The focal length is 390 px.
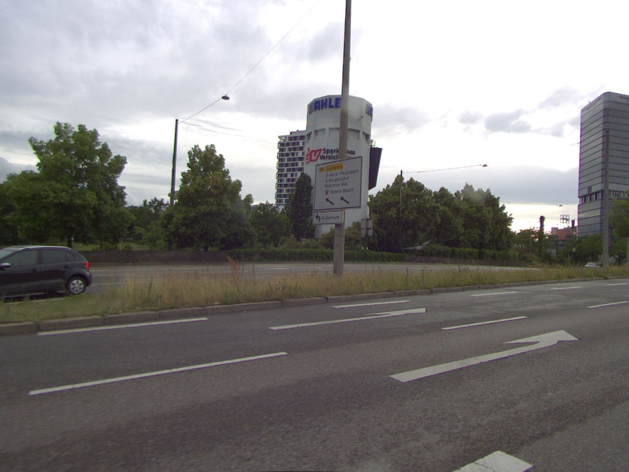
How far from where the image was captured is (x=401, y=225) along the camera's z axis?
49609 mm

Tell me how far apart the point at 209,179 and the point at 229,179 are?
162 centimetres

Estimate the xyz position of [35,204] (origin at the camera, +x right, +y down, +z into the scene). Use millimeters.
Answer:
(-18408, -1990, 24762)

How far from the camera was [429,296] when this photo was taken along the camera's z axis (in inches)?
464

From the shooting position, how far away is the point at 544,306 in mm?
9806

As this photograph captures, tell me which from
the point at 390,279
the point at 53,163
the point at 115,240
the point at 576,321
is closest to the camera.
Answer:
the point at 576,321

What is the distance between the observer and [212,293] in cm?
977

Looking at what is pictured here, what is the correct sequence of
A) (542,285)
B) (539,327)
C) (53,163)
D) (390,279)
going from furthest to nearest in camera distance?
(53,163), (542,285), (390,279), (539,327)

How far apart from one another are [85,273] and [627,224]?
163 ft

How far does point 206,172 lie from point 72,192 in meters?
10.0

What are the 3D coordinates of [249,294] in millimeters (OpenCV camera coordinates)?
(-1701, 1474, 9987)

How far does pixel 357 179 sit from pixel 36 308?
10.0 m

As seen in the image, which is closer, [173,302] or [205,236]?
[173,302]

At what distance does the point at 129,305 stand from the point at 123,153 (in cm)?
2528

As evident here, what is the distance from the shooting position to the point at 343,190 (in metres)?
14.1

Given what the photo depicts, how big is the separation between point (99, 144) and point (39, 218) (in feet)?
21.6

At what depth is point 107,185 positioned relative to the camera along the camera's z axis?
2884cm

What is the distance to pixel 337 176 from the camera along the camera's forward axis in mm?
14392

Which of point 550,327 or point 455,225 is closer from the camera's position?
point 550,327

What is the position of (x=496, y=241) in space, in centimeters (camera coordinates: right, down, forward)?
(3319, 98, 7220)

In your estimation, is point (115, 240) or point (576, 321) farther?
point (115, 240)

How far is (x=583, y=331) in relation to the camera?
271 inches

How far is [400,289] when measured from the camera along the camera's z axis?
531 inches
